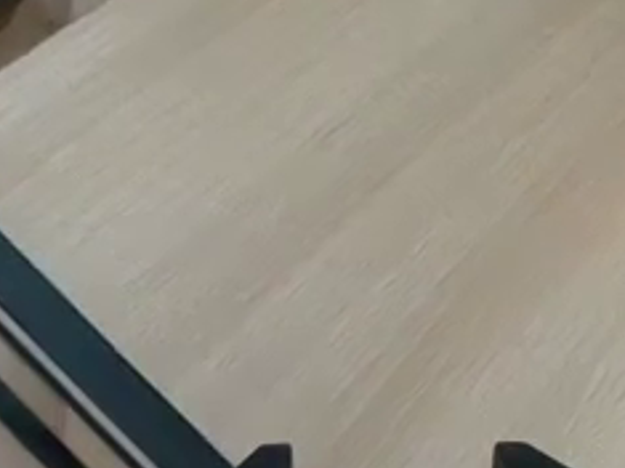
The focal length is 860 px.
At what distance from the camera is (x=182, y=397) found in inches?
8.16

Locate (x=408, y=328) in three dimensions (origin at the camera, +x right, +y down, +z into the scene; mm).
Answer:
(26, 25, 229)

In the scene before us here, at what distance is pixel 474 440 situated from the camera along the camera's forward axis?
0.220 meters

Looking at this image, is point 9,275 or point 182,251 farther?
point 182,251

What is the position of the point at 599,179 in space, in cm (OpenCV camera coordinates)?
(8.7, -1.6, 26.4)

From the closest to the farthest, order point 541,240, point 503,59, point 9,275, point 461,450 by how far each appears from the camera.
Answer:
1. point 9,275
2. point 461,450
3. point 541,240
4. point 503,59

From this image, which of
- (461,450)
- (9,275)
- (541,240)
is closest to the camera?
(9,275)

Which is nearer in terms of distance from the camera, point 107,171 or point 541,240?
point 107,171

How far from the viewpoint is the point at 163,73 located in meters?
0.246

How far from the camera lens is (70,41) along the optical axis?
0.243m

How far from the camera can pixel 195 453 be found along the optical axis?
0.564ft

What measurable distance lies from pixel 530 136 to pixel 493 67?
0.025 m

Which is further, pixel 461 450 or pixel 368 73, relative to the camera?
pixel 368 73

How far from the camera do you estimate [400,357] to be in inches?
8.87

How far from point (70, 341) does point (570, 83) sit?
179 millimetres

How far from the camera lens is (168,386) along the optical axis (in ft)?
0.681

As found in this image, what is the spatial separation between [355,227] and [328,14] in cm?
7.0

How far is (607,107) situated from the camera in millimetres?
277

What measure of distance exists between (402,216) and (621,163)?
7.6cm

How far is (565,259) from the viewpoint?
25.0cm

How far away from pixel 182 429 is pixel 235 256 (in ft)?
0.208

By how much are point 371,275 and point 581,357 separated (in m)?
0.063

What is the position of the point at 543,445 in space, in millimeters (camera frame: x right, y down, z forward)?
(61, 56, 223)
